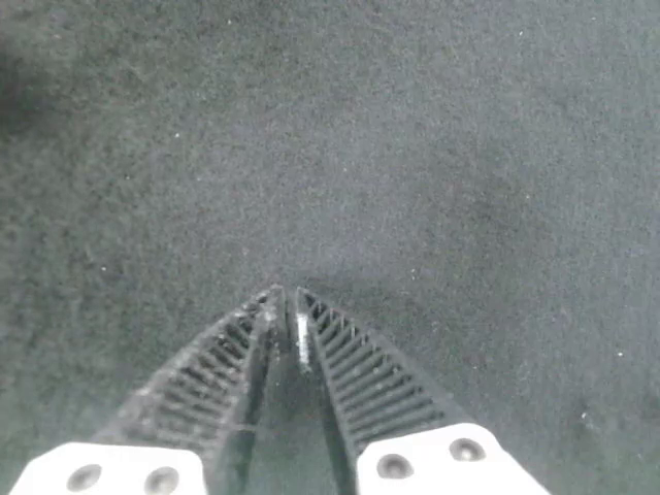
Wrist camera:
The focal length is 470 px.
From the viewpoint of this photo, the point at x=385, y=233 is 6.7 inches away.
The distance from the point at x=171, y=209 to the point at x=359, y=204 is 2.5 inches.
Relative to the camera, the point at x=171, y=209 sits at a depth of 5.6 inches.
The distance from the camera to the point at x=359, y=204 is 6.6 inches.
